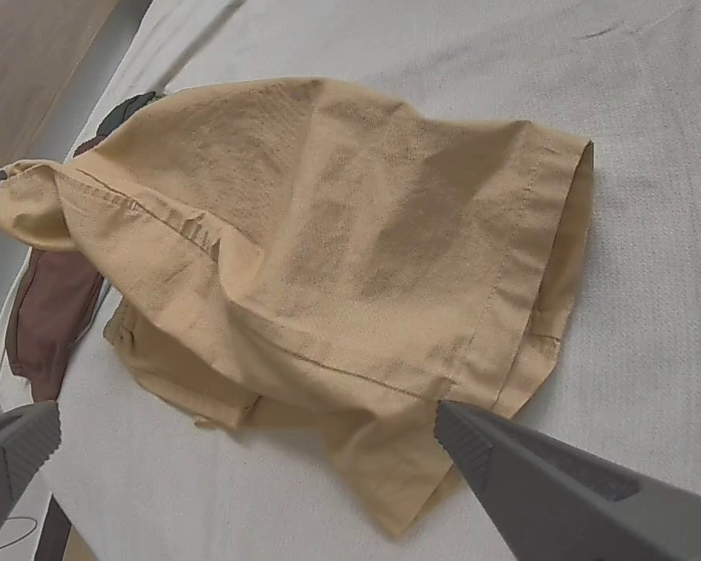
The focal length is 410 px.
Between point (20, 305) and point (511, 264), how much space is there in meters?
0.658

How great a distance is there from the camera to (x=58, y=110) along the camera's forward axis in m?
0.863

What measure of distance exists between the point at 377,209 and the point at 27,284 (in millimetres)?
598

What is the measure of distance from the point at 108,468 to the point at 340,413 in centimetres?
29.3

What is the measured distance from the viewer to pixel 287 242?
0.640 feet

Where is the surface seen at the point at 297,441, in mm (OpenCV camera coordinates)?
(-30, 101, 251)

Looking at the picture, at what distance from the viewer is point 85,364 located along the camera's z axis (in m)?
0.425

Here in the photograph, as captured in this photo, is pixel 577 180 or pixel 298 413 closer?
pixel 577 180

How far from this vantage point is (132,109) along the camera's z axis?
0.529 m

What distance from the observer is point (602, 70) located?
206mm

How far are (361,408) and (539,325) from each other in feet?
0.284

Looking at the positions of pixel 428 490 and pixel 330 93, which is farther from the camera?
pixel 330 93

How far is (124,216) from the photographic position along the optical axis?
256mm

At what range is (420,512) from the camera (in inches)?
7.80

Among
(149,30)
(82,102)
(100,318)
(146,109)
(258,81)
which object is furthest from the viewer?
(82,102)

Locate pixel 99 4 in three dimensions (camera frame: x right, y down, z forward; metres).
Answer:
(-0.706, -0.800, 0.849)

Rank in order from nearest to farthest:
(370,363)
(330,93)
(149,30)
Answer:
(370,363) → (330,93) → (149,30)

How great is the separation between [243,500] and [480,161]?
249mm

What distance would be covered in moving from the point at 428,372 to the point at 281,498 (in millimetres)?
137

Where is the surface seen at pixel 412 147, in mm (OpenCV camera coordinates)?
(32, -64, 195)

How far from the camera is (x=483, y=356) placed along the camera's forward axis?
0.179 m

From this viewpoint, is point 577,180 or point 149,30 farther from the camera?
point 149,30

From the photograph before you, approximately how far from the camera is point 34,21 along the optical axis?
70.7 cm
